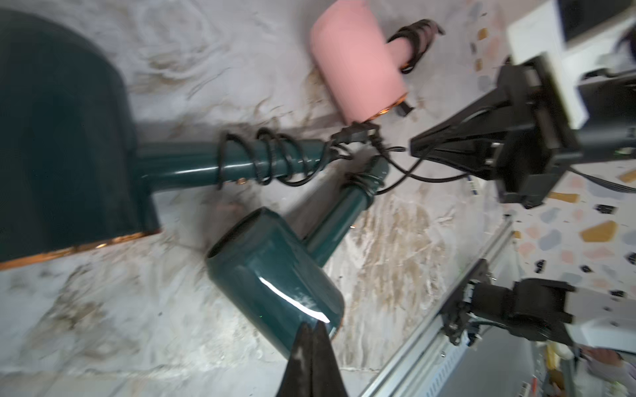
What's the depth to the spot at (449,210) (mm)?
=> About 444 mm.
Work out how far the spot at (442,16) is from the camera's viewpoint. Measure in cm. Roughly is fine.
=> About 46 cm.
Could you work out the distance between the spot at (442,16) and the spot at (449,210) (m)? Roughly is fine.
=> About 0.37 m.
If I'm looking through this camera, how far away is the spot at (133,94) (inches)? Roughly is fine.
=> About 7 in.
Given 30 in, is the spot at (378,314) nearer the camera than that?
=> Yes.
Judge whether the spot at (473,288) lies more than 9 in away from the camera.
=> Yes.
